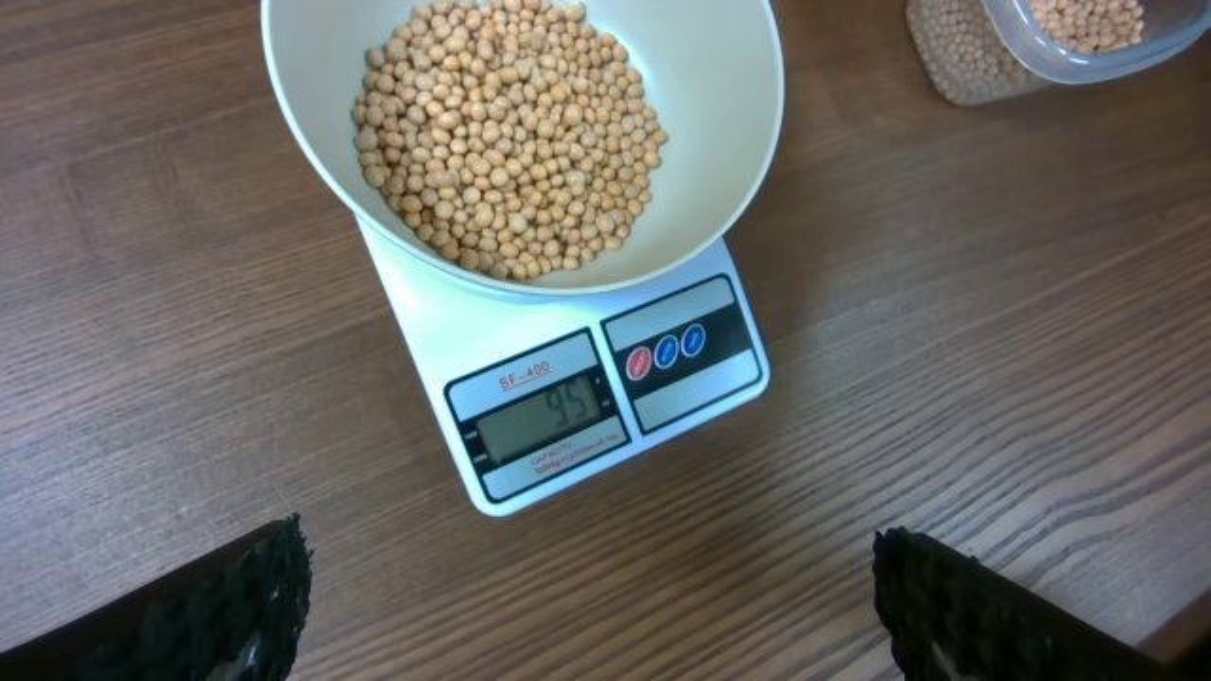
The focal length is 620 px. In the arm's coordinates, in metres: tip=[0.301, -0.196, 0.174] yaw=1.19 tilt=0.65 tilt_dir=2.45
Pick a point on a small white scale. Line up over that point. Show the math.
Small white scale: pixel (570, 379)
Spot straight below the gripper: (512, 483)
Offset right in the picture ≈ 0.023 m
Offset up in the picture ≈ 0.045 m
Picture right, in the arm's axes = (cos(yaw), sin(yaw)) = (cos(1.19), sin(1.19)) = (0.372, 0.928)
Picture up, in the arm's axes = (-sin(yaw), cos(yaw)) = (-0.928, 0.372)
Move = offset right × picture right + offset up × picture up = 0.023 × (0.372, 0.928) + 0.045 × (-0.928, 0.372) = (-0.033, 0.038) m
New position = tip + move = (0.301, -0.196) + (-0.033, 0.038) = (0.268, -0.158) m
Length of the move = √((-0.033)² + 0.038²) = 0.050 m
Lined up before moving (within 0.02 m)? 0.050 ≥ 0.02, so no
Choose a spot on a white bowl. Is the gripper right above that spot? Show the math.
White bowl: pixel (704, 46)
Spot straight below the gripper: (512, 483)
Offset right in the picture ≈ 0.066 m
Offset up in the picture ≈ 0.175 m
Picture right, in the arm's axes = (cos(yaw), sin(yaw)) = (cos(1.19), sin(1.19)) = (0.372, 0.928)
Picture up, in the arm's axes = (-sin(yaw), cos(yaw)) = (-0.928, 0.372)
Move = offset right × picture right + offset up × picture up = 0.066 × (0.372, 0.928) + 0.175 × (-0.928, 0.372) = (-0.138, 0.126) m
New position = tip + move = (0.301, -0.196) + (-0.138, 0.126) = (0.163, -0.070) m
Length of the move = √((-0.138)² + 0.126²) = 0.187 m
Lined up (within 0.02 m)? 0.187 ≥ 0.02, so no
